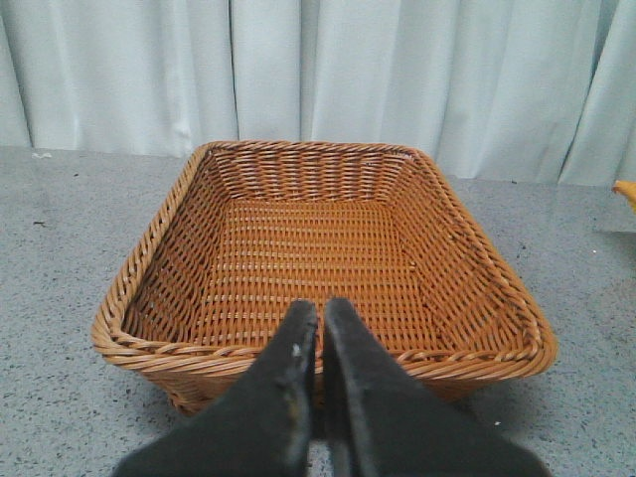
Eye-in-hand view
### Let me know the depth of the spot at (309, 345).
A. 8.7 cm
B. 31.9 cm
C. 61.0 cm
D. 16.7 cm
A

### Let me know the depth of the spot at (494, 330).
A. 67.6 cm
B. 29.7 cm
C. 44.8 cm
B

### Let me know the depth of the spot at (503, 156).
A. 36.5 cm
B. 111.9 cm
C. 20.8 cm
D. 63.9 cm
D

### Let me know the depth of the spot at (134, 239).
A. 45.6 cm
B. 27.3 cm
A

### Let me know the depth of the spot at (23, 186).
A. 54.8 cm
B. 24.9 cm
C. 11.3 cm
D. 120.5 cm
A

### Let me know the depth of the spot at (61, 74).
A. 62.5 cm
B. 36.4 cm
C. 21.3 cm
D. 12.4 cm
A

